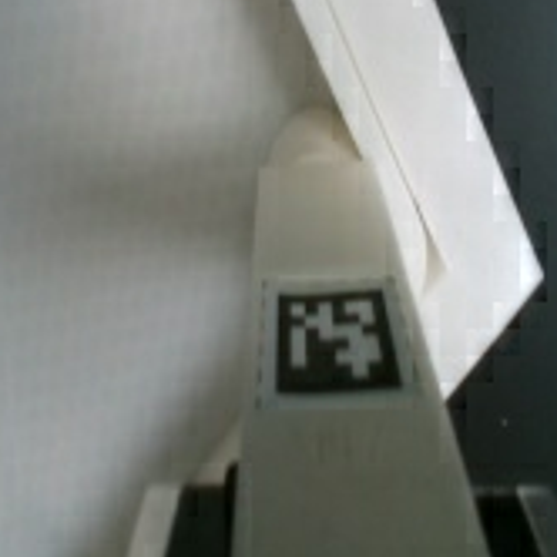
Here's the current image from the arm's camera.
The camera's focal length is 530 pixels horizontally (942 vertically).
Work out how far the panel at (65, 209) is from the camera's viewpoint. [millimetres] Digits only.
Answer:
175
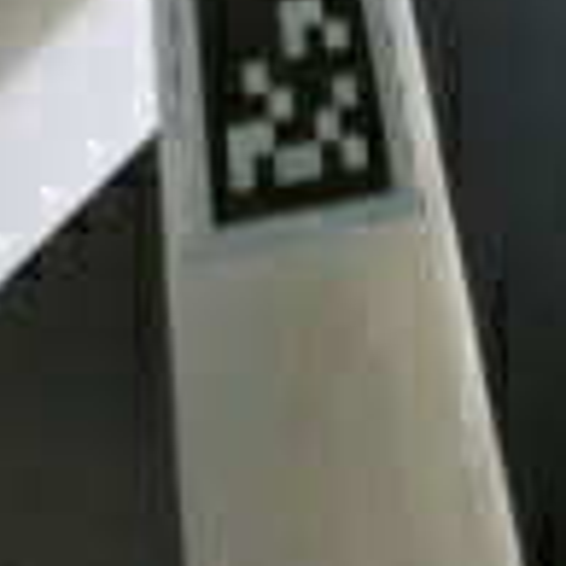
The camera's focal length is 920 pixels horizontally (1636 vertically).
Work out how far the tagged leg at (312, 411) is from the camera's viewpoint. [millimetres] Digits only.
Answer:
96
